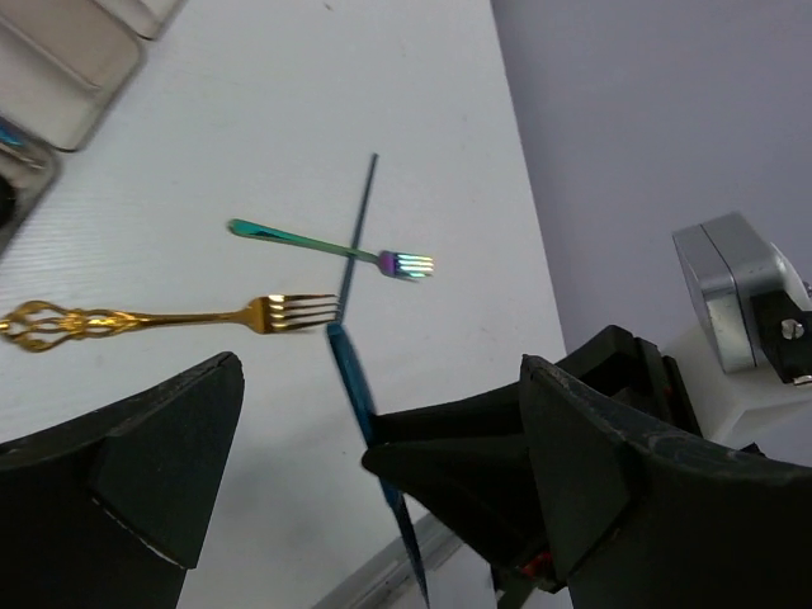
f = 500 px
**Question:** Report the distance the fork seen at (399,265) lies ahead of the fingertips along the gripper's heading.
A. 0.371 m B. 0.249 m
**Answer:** B.

